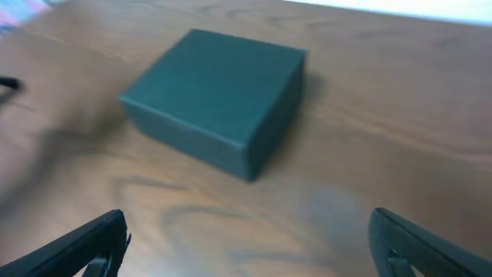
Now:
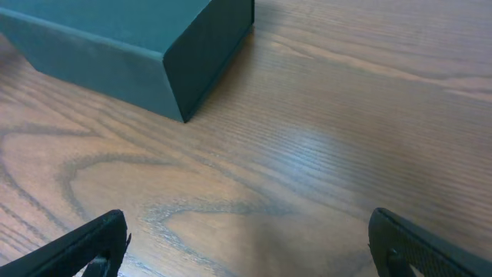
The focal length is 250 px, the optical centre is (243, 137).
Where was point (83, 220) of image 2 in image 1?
[179, 256]
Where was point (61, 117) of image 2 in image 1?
[159, 172]
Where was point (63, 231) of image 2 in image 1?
[166, 262]
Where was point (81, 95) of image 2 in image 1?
[172, 154]
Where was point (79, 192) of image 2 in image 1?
[175, 234]
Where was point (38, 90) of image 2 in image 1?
[141, 148]
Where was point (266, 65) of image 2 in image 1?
[313, 134]
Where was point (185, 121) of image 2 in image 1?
[250, 182]
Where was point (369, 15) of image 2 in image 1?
[405, 87]
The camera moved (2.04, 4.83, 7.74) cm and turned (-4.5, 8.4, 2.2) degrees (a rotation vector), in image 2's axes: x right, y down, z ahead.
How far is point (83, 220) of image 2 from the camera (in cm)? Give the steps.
Same point in image 1: (179, 256)
Lens distortion: small
With the camera's turn undone = (179, 256) rotated by (4.5, -8.4, -2.2) degrees = (146, 241)
Shift in x = 146 - 83 = 63 px
Pixels from centre = 146 - 243 = -97 px
Depth = (focal length * move right - pixels from centre * move ahead) / shift = (250 * 2.04 - (-97) * 7.74) / 63 = (510 - (-750.78)) / 63 = 1260.78 / 63 = 20.0 cm
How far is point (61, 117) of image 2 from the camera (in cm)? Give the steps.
Same point in image 1: (159, 172)
Lens distortion: small
With the camera's turn undone = (159, 172) rotated by (4.5, -8.4, -2.2) degrees = (118, 158)
Shift in x = 118 - 61 = 57 px
Pixels from centre = 118 - 243 = -125 px
Depth = (focal length * move right - pixels from centre * move ahead) / shift = (250 * 2.04 - (-125) * 7.74) / 57 = (510 - (-967.5)) / 57 = 1477.5 / 57 = 25.9 cm
